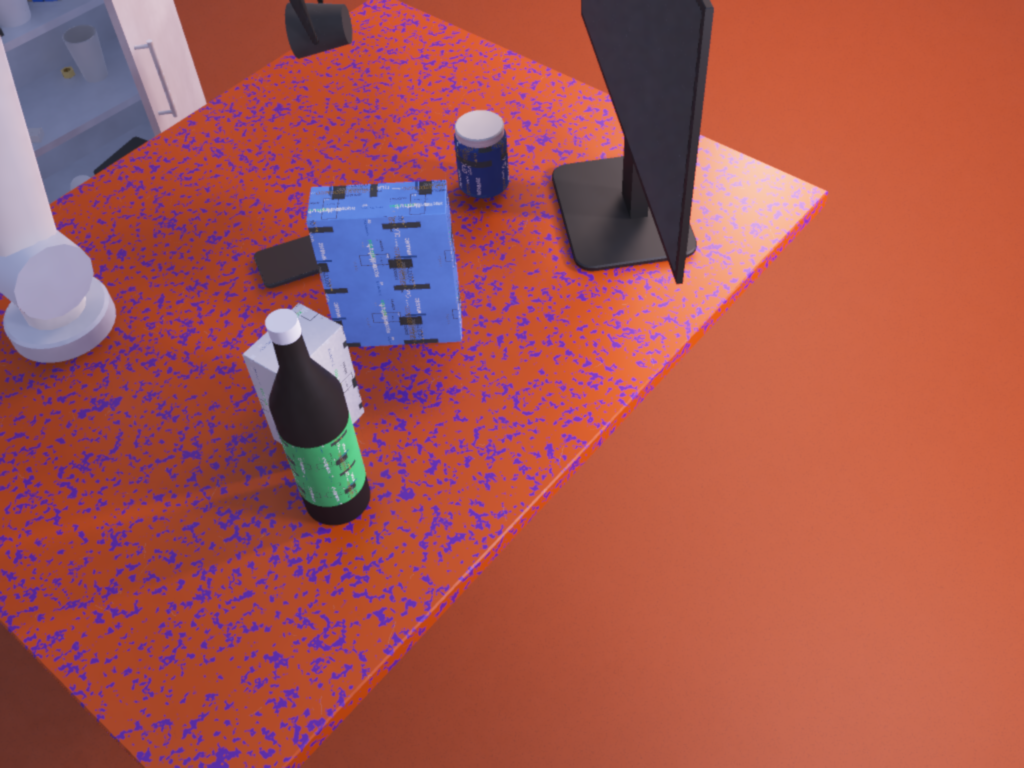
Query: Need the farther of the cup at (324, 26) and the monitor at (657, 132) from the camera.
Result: the cup
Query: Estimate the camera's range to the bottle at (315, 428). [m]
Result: ~1.06 metres
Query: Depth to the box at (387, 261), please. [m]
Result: ~1.24 metres
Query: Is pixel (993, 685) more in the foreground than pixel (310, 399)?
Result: no
